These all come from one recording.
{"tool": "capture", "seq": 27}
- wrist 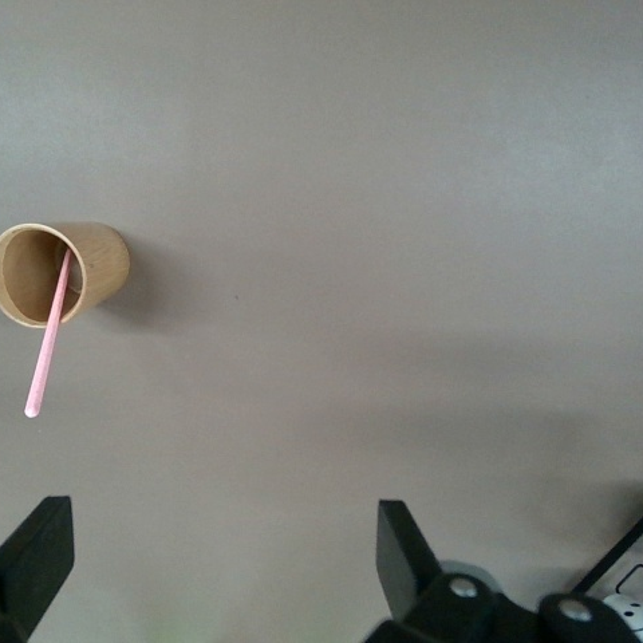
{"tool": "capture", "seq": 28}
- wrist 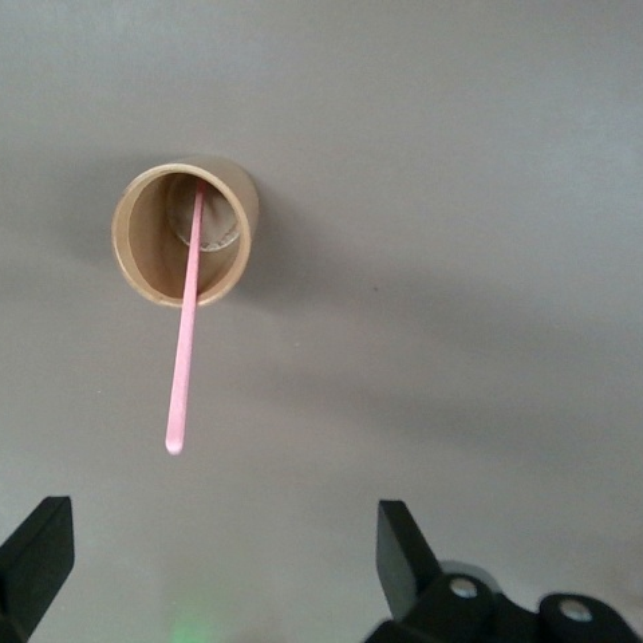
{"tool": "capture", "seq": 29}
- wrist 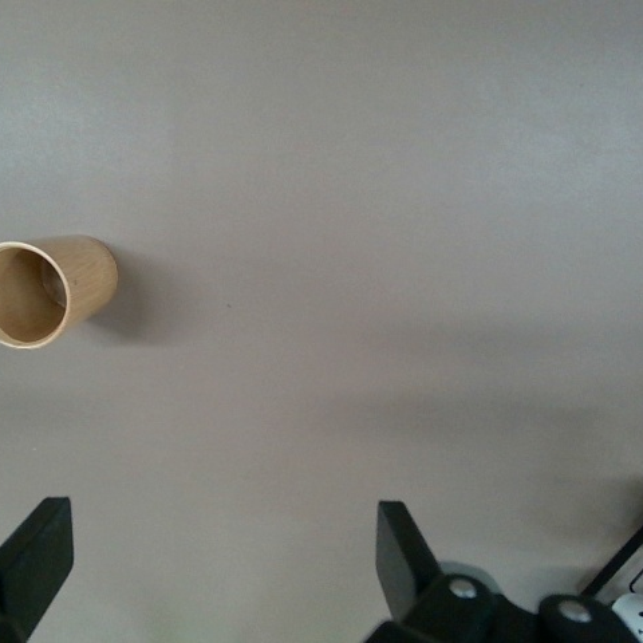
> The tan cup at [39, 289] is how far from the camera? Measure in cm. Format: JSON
{"answer_cm": 49.1}
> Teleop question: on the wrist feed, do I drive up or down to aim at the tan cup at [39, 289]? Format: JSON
{"answer": "up"}
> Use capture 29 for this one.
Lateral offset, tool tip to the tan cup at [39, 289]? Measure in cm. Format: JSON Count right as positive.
{"right_cm": -20.0}
